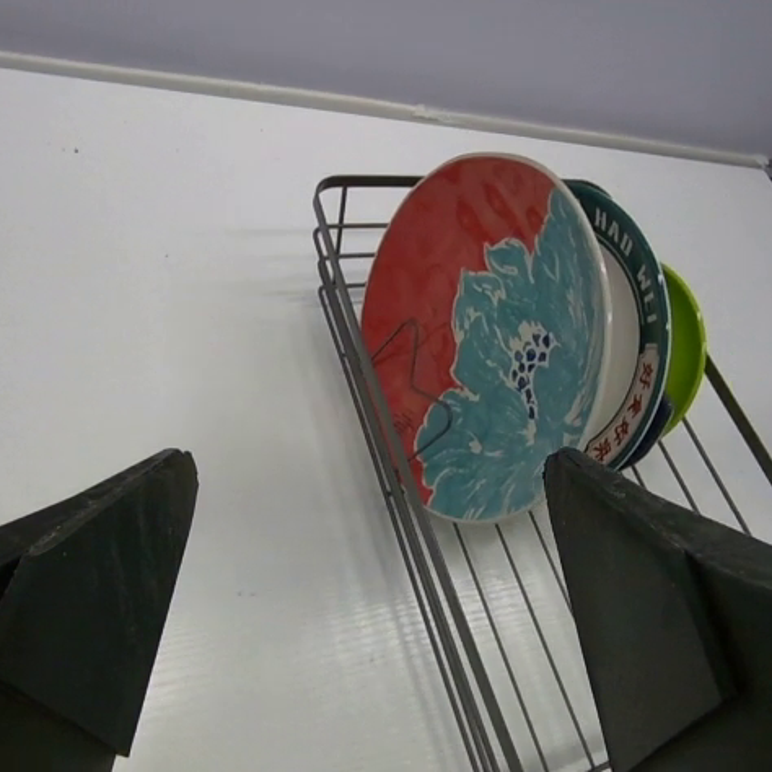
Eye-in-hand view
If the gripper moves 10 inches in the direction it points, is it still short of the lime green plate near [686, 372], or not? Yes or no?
No.
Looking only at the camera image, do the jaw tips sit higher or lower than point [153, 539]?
Higher.
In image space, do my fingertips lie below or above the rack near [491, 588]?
Above.
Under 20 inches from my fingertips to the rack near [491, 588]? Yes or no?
Yes.
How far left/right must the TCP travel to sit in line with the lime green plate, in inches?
Right by 7.8 inches.
